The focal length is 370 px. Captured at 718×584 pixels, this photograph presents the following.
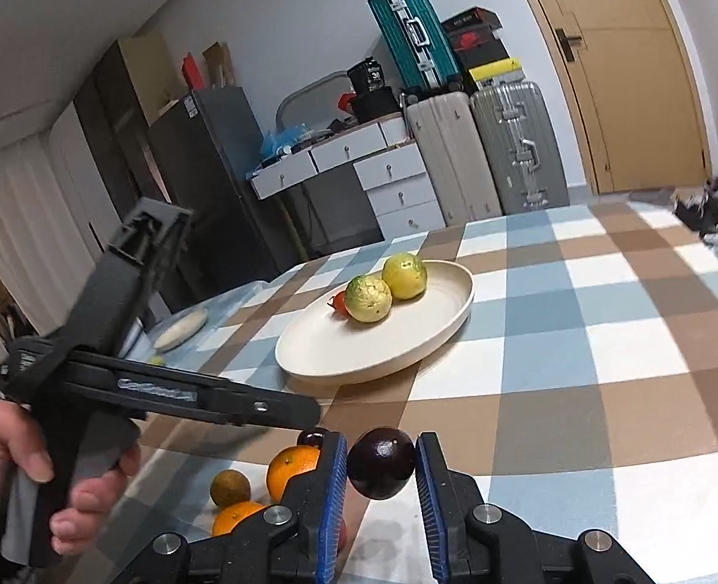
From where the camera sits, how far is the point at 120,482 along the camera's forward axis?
147mm

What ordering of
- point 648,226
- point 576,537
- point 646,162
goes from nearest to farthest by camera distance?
1. point 576,537
2. point 648,226
3. point 646,162

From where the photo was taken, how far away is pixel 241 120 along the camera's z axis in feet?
7.193

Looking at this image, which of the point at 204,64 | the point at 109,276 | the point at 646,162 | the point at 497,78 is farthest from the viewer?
the point at 204,64

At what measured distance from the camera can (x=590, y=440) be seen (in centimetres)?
15.3

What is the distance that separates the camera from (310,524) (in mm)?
68

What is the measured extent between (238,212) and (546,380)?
2.192 m

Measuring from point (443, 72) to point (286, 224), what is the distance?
1357 millimetres

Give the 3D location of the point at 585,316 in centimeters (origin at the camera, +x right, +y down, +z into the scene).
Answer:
(17.6, 1.3, 24.9)

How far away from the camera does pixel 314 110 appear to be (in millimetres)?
2189

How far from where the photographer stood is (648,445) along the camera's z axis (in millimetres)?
131

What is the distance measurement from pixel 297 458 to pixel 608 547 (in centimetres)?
16.7

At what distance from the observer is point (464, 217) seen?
178.2 centimetres

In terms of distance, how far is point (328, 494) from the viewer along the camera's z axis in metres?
0.080

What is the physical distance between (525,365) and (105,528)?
0.386 metres

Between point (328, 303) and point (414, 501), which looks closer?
point (414, 501)

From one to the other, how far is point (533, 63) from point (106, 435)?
2.358 m

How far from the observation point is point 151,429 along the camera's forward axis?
36.3 centimetres

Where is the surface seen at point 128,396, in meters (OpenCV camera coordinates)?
(-0.103, 0.041, 0.135)

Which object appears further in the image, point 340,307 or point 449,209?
point 449,209

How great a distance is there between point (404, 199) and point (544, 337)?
66.32 inches

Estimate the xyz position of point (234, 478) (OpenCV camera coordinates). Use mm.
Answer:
(-83, 116, 206)

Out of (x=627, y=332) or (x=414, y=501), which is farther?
(x=627, y=332)
